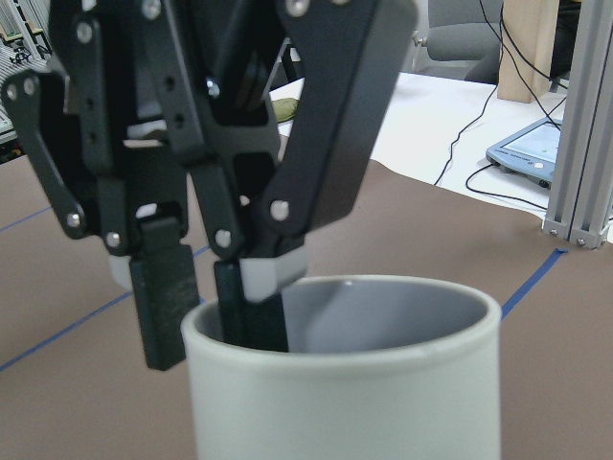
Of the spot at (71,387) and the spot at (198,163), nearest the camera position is the spot at (198,163).
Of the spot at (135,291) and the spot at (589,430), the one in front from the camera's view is the spot at (135,291).
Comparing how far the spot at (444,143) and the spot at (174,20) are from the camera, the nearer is the spot at (174,20).
